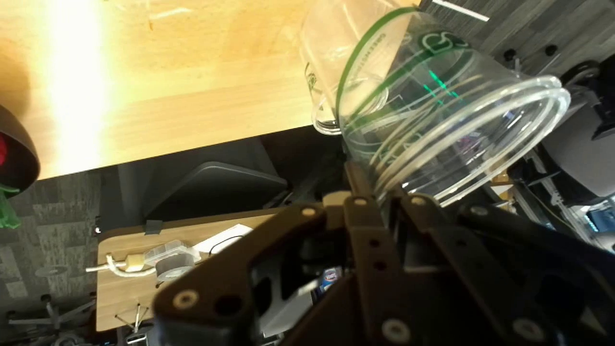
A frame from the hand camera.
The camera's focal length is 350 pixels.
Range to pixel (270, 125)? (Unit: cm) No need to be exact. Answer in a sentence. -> In this image, the depth of pixel (270, 125) is roughly 54 centimeters.
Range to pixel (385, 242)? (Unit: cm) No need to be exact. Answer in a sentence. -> In this image, the depth of pixel (385, 242) is roughly 10 centimeters.
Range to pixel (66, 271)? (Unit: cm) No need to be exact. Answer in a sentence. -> In this image, the depth of pixel (66, 271) is roughly 234 centimeters.
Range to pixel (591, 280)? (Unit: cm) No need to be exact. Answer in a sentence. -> In this image, the depth of pixel (591, 280) is roughly 9 centimeters.
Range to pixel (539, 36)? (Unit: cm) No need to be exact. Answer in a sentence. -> In this image, the depth of pixel (539, 36) is roughly 193 centimeters.
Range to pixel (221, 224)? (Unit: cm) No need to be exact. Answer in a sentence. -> In this image, the depth of pixel (221, 224) is roughly 129 centimeters.
